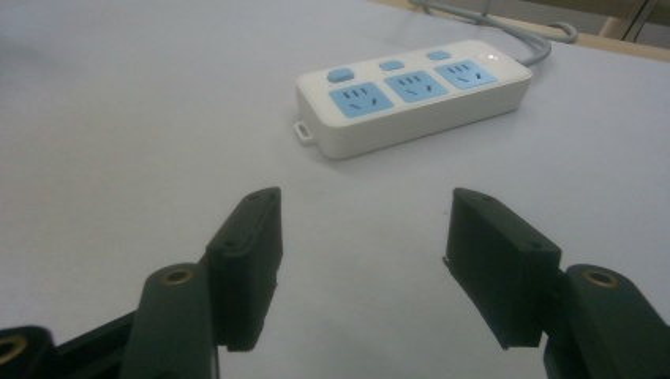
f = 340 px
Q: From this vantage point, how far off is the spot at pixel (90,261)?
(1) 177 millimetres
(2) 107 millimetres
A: 1
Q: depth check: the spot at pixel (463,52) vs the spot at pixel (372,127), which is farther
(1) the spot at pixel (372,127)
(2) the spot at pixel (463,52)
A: 2
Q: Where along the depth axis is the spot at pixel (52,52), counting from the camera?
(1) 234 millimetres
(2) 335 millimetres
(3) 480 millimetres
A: 2
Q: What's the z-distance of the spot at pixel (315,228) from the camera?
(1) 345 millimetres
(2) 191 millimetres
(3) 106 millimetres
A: 2
